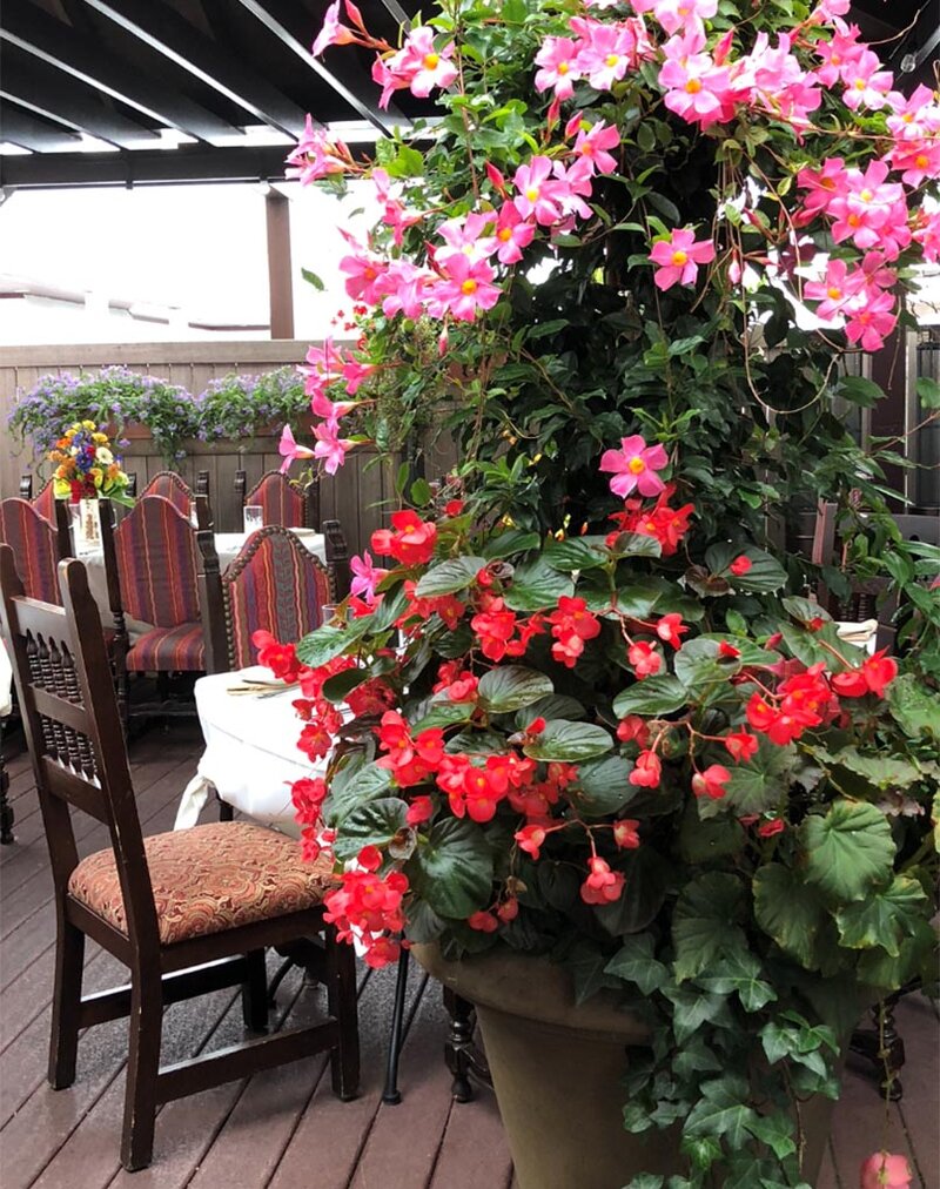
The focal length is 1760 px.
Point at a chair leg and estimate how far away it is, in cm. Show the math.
Position in the image: (142, 1070)
Edges: (135, 1170), (147, 971)
Size in the image = √((147 - 135)² + (1170 - 971)²) = 199 px
Real size ≈ 44.7 cm
Distance from the camera = focal length × real size / size in the image = 1760 × 44.7 / 199 = 395.3 cm
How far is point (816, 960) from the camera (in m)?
3.239
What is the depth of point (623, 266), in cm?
343.0
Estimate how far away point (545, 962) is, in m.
3.335
